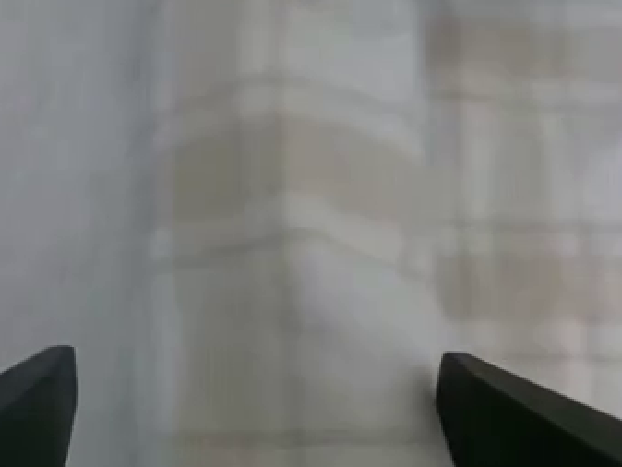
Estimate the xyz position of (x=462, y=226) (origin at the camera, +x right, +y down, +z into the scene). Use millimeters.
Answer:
(44, -2, 191)

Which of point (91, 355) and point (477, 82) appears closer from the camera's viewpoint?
point (91, 355)

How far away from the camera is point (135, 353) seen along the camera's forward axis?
0.17 meters

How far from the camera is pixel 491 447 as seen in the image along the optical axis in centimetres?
9.3

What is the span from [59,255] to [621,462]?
151 millimetres

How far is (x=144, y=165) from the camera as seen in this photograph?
184 millimetres

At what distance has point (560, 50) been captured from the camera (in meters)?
0.21

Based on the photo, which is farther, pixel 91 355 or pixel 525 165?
pixel 525 165

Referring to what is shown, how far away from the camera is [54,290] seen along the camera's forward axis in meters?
0.17

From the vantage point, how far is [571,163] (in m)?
0.20

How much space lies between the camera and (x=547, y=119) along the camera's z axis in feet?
0.68

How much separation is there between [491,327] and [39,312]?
0.13 metres

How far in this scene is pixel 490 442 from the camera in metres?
0.09

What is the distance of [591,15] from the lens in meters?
0.22

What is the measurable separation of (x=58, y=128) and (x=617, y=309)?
7.10 inches

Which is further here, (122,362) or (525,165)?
(525,165)

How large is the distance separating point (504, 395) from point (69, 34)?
0.570 feet

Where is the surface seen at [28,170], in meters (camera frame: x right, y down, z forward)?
(-0.089, -0.020, 0.177)

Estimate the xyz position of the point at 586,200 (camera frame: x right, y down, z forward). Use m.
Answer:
(0.083, -0.010, 0.202)

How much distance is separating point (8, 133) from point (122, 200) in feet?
0.14
